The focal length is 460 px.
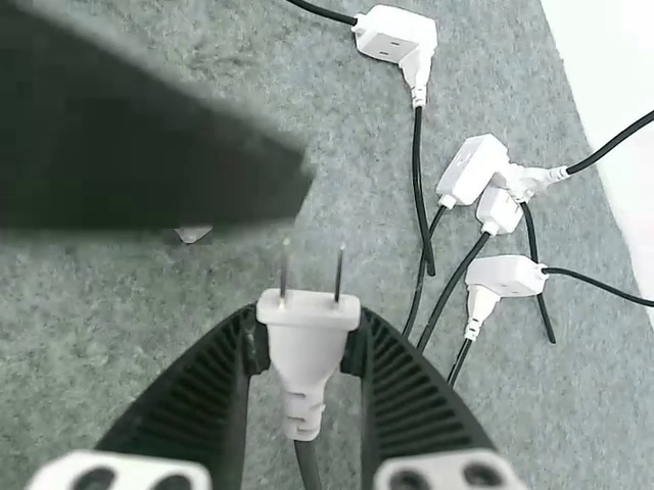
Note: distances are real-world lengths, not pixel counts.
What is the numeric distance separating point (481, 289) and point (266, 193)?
10.74 inches

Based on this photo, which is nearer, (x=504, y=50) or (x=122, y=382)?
(x=122, y=382)

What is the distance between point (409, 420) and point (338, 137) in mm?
235

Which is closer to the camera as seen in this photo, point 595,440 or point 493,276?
point 493,276

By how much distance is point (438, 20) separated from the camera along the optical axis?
1.148ft

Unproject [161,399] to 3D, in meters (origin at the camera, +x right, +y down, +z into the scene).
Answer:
(-0.033, 0.029, 0.088)

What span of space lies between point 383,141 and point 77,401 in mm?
235

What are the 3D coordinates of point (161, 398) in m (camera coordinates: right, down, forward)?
(-0.033, 0.029, 0.088)

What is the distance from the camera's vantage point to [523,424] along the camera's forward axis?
36.3 centimetres

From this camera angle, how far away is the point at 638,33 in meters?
0.37

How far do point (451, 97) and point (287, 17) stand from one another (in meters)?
0.14

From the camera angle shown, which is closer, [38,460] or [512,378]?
[38,460]

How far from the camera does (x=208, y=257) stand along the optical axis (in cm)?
25.5

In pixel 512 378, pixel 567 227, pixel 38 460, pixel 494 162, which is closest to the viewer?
pixel 38 460

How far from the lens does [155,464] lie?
0.07 m

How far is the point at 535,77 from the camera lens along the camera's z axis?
0.40 m

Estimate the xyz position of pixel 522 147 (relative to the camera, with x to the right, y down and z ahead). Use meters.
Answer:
(0.155, -0.082, 0.386)

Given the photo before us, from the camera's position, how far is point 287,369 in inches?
4.61

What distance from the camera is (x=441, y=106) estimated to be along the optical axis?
1.135 feet

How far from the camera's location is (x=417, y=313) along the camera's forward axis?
0.32 meters

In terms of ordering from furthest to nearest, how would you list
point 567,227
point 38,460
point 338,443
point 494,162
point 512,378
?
point 567,227, point 512,378, point 494,162, point 338,443, point 38,460

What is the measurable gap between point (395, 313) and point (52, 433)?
0.20 m

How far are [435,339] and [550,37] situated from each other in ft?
0.97
